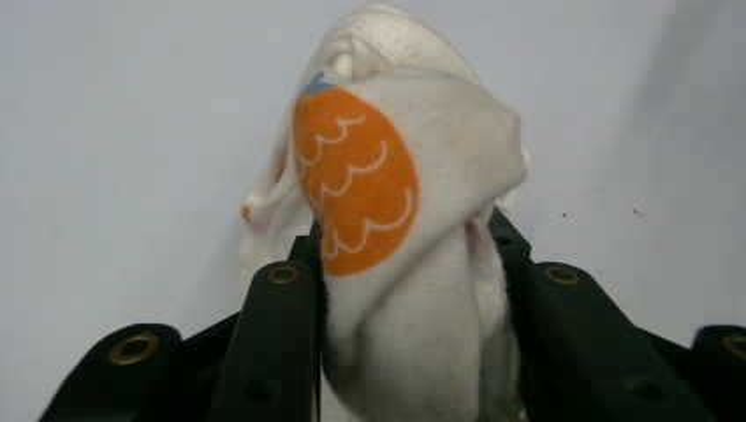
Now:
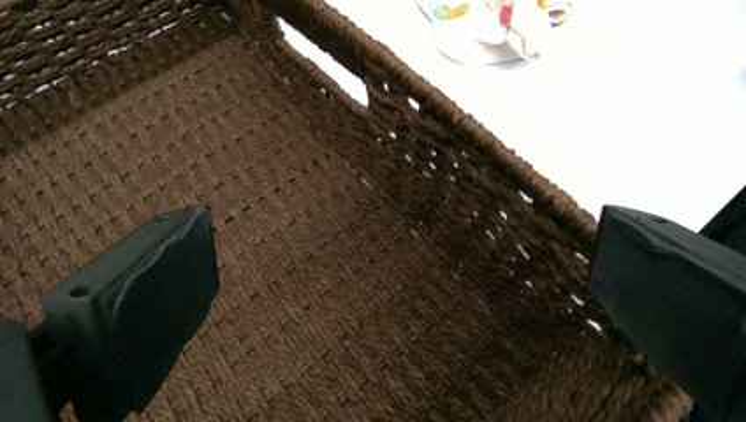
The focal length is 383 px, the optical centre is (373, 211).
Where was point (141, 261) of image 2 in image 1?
on the gripper
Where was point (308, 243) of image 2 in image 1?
out of view
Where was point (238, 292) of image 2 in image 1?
out of view
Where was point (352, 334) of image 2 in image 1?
out of view
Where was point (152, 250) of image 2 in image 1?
on the gripper
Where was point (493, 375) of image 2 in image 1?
out of view
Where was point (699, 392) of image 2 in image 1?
on the gripper
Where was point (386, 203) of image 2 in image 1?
out of view
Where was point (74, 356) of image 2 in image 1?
on the gripper
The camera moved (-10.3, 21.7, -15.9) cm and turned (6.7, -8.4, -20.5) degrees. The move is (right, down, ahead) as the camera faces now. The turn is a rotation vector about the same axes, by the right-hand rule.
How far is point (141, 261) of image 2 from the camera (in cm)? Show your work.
In image 1: it moves with the camera, so can't triangulate
Estimated depth ≈ 6.7 cm
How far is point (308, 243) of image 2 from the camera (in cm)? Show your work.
In image 1: out of view, so can't triangulate
Estimated depth ≈ 23.9 cm
